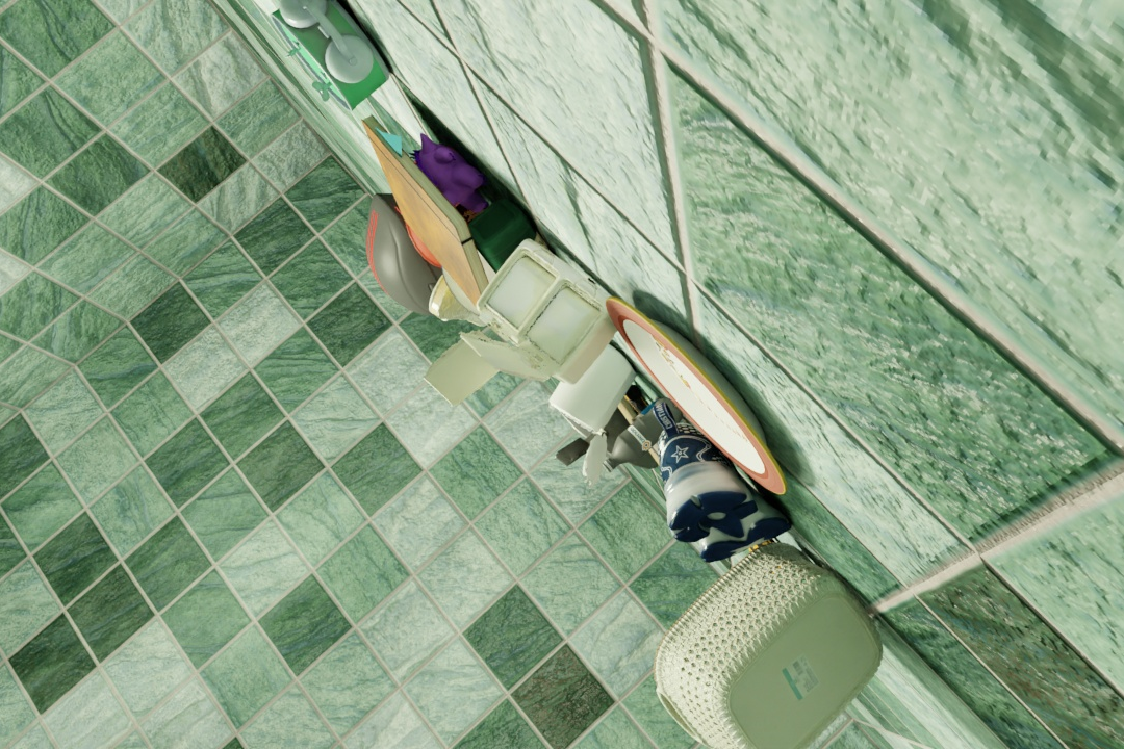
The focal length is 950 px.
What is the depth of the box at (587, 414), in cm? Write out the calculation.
Endpoints: (623, 355), (583, 475)
Real span: about 15.4 cm
Span in the image = sqrt((623 - 583)^2 + (475 - 355)^2) = 126 px
Depth = focal length * real span / span in the image = 950 * 15.4 / 126 = 116.1 cm
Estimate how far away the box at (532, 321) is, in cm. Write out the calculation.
Endpoints: (429, 309), (607, 310)
Real span: about 17.2 cm
Span in the image = sqrt((607 - 429)^2 + (310 - 309)^2) = 178 px
Depth = focal length * real span / span in the image = 950 * 17.2 / 178 = 91.8 cm
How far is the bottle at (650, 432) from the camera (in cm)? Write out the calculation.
Endpoints: (610, 469), (681, 413)
Real span: about 10.5 cm
Span in the image = sqrt((681 - 610)^2 + (469 - 413)^2) = 90 px
Depth = focal length * real span / span in the image = 950 * 10.5 / 90 = 110.8 cm
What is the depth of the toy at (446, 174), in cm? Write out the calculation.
Endpoints: (419, 149), (487, 206)
Real span: about 9.8 cm
Span in the image = sqrt((487 - 419)^2 + (206 - 149)^2) = 89 px
Depth = focal length * real span / span in the image = 950 * 9.8 / 89 = 104.6 cm
